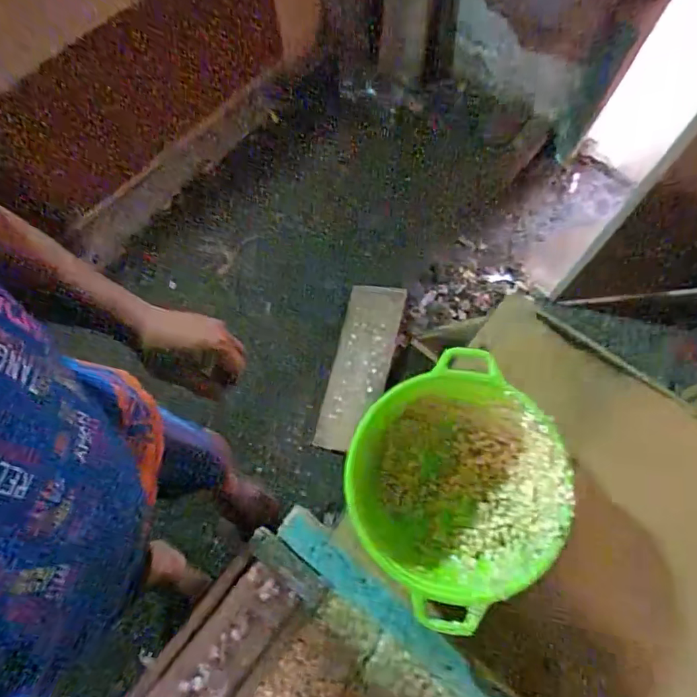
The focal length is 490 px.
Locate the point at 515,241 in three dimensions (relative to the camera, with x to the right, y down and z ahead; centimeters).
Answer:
(60.1, -38.3, 177.6)

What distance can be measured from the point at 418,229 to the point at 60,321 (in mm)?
1460

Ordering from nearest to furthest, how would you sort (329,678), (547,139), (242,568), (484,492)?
(329,678), (242,568), (484,492), (547,139)

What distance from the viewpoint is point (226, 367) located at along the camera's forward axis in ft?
1.79

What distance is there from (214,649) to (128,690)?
0.272 ft

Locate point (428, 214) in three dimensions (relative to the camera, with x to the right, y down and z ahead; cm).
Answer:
(28.6, -47.9, 177.0)

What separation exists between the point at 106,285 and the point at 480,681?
0.52 m

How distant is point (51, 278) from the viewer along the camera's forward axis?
0.46 meters

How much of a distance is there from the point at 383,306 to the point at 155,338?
100.4cm

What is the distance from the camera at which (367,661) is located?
1.480ft

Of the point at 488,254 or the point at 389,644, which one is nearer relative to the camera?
the point at 389,644

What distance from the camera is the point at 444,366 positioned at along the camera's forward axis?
493mm

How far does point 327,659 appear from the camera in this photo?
0.45 metres

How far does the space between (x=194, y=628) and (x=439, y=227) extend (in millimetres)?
1552

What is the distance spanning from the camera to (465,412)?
56.0 centimetres

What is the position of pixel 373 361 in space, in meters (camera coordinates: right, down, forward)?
(0.072, 0.037, 1.412)

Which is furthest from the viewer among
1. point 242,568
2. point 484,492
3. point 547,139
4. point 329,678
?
point 547,139

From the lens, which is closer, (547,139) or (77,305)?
(77,305)

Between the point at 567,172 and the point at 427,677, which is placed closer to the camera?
the point at 427,677

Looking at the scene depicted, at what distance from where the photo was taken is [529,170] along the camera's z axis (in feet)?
6.03

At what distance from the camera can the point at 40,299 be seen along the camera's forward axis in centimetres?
46.2

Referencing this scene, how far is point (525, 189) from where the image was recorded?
1.87 m

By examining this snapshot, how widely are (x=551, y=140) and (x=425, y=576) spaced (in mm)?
1669
